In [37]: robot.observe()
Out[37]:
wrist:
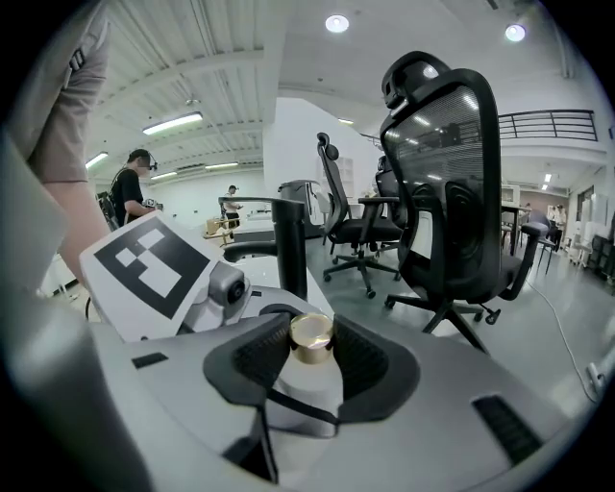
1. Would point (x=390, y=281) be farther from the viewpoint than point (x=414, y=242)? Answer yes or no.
Yes
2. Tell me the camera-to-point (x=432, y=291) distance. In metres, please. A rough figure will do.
0.41 m
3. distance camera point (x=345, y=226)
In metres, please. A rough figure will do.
1.01 m
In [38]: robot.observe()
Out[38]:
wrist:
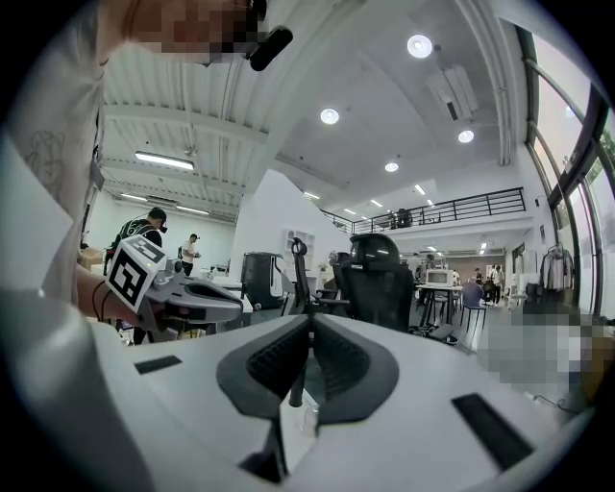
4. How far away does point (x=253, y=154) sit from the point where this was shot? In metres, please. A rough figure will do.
2.06 m
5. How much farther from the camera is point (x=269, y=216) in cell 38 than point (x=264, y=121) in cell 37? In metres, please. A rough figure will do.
1.11 m
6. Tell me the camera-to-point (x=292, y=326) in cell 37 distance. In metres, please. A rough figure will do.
0.10 m
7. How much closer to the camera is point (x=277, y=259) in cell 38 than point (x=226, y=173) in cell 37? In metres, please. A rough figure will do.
1.66 m
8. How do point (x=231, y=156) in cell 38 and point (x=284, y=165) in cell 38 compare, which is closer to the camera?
Point (x=231, y=156) in cell 38
